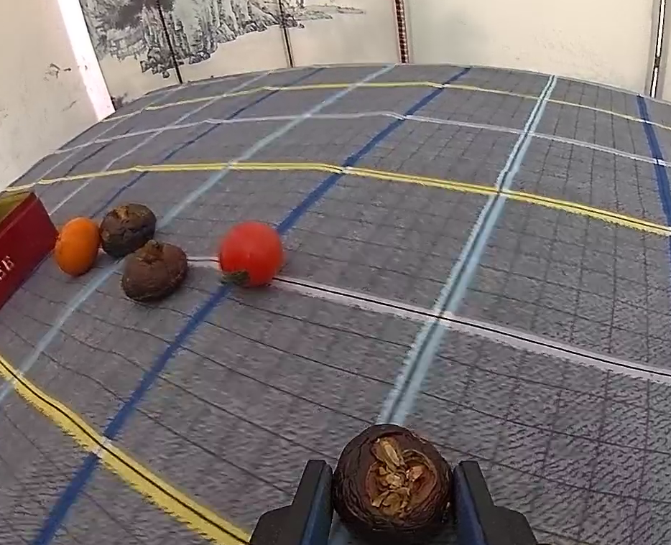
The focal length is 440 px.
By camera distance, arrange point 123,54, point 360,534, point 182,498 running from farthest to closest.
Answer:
point 123,54, point 182,498, point 360,534

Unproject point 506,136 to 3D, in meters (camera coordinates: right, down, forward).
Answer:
(0.124, -0.108, 0.308)

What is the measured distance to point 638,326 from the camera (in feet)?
0.489

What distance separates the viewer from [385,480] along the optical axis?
0.096 m

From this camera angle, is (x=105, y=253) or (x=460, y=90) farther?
(x=460, y=90)

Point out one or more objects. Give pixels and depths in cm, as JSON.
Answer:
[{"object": "red fruit", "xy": [251, 253], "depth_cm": 19.7}, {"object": "orange fruit", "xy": [77, 245], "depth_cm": 25.1}, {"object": "dark brown fruit", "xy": [394, 493], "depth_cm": 9.3}]

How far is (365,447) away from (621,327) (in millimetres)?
119

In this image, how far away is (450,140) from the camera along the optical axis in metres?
0.310

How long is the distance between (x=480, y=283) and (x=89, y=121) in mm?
2048

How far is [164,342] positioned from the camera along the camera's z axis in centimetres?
19.2

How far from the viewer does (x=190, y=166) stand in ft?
1.194

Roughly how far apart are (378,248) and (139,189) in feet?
0.803

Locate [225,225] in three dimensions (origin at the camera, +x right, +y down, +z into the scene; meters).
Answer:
(-0.067, -0.030, 0.264)

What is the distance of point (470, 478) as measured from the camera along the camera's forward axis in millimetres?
93

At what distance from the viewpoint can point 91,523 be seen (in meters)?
0.126

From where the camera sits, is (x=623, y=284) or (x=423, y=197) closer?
(x=623, y=284)

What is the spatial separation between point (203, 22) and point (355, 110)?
1177mm

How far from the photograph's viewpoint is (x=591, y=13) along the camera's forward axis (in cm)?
59.4
